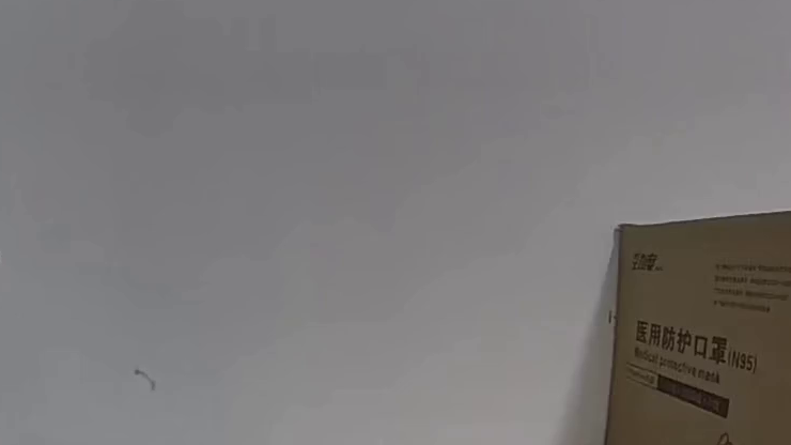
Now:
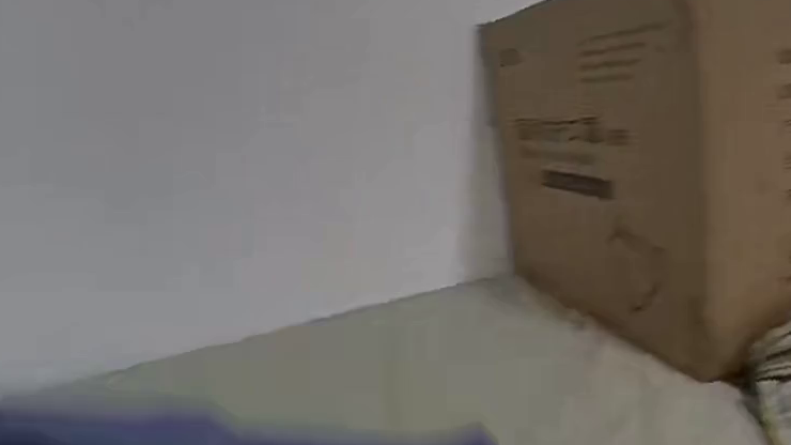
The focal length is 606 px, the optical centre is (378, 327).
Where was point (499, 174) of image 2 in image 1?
[609, 370]
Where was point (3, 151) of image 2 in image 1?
[154, 225]
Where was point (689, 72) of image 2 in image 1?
out of view
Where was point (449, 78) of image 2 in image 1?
[584, 271]
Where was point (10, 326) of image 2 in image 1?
[109, 393]
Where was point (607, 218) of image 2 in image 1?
[716, 433]
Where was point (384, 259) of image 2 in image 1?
[487, 428]
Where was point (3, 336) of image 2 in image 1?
[99, 400]
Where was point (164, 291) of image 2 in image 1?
[272, 406]
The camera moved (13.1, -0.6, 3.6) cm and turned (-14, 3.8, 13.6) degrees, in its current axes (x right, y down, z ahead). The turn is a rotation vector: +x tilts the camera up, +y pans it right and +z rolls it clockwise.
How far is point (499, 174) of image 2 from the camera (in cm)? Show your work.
Match in image 1: (609, 370)
Lens distortion: too large to triangulate
Depth by eye ≈ 116.7 cm
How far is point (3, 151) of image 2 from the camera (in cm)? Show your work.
Match in image 1: (154, 225)
Lens distortion: too large to triangulate
Depth by eye ≈ 93.3 cm
